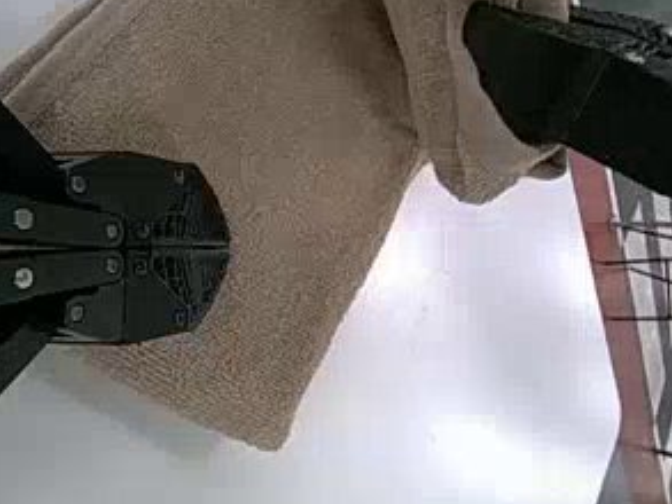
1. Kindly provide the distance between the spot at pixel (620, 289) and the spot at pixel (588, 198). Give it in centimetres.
~104.3 centimetres.
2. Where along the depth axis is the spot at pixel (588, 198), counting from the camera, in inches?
~115.0 inches.
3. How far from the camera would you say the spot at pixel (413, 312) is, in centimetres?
~34.5 centimetres.
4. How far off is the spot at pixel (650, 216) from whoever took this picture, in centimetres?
~408.3 centimetres.
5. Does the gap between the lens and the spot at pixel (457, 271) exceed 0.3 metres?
Yes.
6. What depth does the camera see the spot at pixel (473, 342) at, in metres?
~0.402 metres.
